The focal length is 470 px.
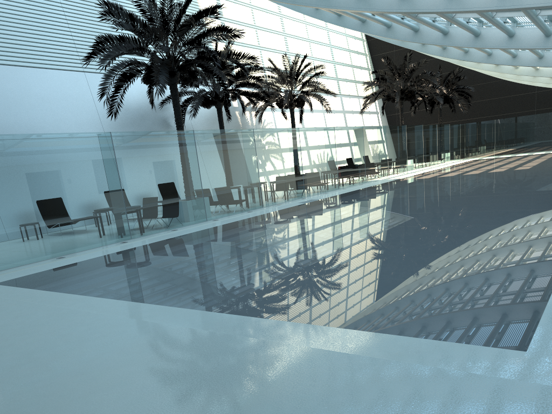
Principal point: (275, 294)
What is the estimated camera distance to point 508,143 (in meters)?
35.0

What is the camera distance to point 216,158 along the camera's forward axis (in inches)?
569

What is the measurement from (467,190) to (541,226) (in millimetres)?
7519

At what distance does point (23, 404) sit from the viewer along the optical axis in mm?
3511

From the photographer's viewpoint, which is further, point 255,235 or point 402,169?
point 402,169

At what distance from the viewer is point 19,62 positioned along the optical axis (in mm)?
16442

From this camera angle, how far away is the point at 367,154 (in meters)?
22.9

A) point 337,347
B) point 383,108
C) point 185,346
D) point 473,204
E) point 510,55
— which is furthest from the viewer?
point 383,108

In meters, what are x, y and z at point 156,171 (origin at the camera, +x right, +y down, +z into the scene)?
(-3.21, -3.30, 12.62)

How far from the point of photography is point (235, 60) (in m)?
14.3

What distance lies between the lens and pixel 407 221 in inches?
401

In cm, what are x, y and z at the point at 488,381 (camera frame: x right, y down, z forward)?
(138, 57, 307)

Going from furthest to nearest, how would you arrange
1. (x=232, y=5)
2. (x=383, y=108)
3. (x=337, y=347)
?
(x=383, y=108) > (x=232, y=5) > (x=337, y=347)

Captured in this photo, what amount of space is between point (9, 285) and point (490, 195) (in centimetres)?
1195

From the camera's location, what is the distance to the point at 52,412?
3336 millimetres

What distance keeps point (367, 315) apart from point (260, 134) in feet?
42.0

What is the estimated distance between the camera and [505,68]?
2417 centimetres

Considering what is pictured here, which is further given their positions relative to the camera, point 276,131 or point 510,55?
point 510,55

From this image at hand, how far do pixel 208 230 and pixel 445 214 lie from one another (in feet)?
19.3

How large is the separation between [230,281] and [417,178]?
723 inches

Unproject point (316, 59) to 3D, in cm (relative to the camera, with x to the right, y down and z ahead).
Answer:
(280, -1641, 3276)

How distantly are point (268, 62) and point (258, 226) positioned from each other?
20031 mm

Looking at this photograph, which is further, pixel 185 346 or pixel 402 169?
pixel 402 169
